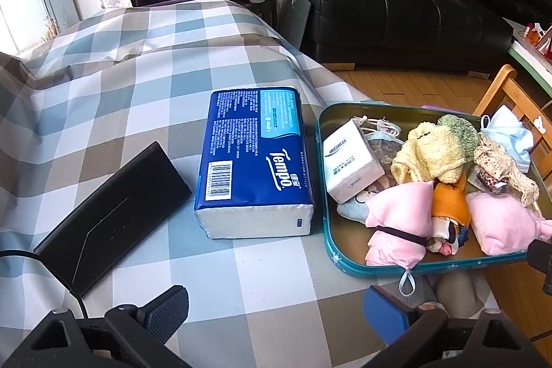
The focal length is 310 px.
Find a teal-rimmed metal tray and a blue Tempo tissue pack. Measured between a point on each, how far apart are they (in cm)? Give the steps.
Teal-rimmed metal tray: pixel (435, 269), depth ≈ 24.8 cm
Blue Tempo tissue pack: pixel (257, 161), depth ≈ 25.8 cm
Difference in the image plane ≈ 18.6 cm
Depth difference = 25.8 - 24.8 = 1.0 cm
Total distance = sqrt(difference in the image plane^2 + depth difference^2) = sqrt(18.6^2 + 1.0^2) = 18.6 cm
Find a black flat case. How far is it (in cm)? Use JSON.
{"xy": [111, 218], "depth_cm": 25.8}
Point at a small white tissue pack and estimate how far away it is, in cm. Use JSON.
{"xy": [351, 161], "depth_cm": 26.4}
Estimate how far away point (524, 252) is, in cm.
23.7
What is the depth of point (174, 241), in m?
0.29
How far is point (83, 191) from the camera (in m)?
0.32
